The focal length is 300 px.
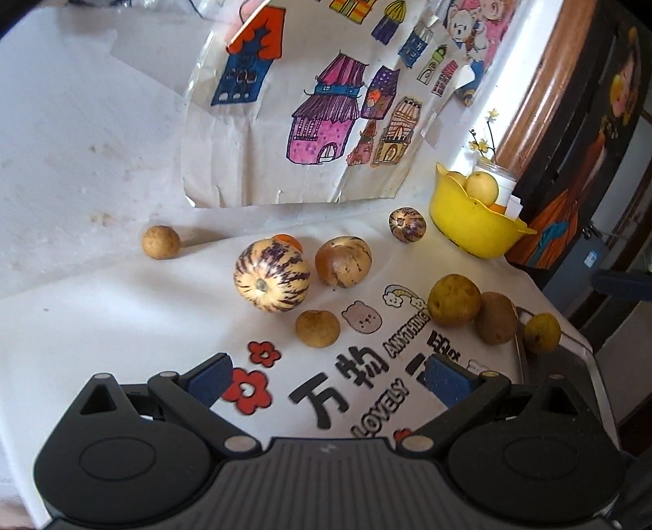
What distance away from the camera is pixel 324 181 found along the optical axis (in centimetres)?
29.7

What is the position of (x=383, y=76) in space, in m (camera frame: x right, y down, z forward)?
(0.054, -0.204, 0.245)

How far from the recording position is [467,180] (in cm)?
41.0

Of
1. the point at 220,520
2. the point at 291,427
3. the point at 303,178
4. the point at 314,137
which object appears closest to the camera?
the point at 220,520

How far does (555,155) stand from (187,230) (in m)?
0.909

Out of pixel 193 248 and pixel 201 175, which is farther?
pixel 193 248

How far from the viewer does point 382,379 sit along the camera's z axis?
0.683 ft

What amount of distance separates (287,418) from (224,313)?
0.273 feet

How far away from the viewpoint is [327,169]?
0.289m

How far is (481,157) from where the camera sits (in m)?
0.459

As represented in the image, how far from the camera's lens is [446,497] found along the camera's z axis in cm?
4.3

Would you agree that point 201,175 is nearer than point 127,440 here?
No

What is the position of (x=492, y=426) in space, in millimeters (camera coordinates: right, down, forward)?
(40, 35, 61)

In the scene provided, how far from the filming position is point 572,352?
1.169 feet

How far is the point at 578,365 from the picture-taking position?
33.5cm

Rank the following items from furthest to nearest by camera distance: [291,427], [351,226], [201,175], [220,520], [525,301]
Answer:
[525,301] > [351,226] > [201,175] > [291,427] > [220,520]

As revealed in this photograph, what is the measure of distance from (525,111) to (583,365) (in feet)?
1.625

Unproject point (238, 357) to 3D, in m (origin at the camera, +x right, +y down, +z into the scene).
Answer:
(-0.055, 0.046, 0.176)

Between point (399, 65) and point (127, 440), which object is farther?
point (399, 65)

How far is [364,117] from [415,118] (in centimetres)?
12.3

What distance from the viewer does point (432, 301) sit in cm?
27.9

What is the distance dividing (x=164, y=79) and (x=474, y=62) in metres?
0.465

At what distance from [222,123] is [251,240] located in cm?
11.5
